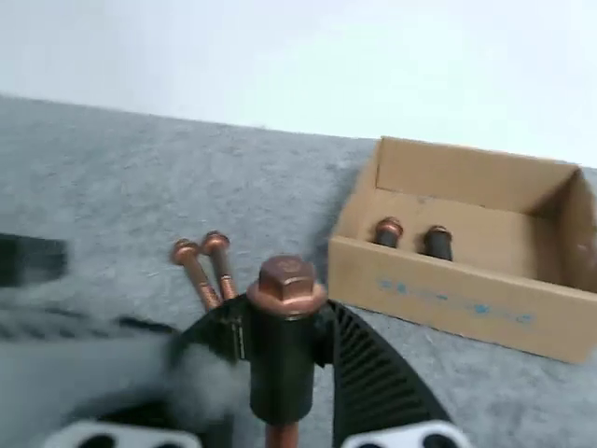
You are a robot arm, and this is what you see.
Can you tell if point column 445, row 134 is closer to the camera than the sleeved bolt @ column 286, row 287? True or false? false
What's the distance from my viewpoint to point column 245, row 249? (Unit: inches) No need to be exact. 12 inches
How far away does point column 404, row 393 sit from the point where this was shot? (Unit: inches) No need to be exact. 3 inches
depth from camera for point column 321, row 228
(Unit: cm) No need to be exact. 34 centimeters
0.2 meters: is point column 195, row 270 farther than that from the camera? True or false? true
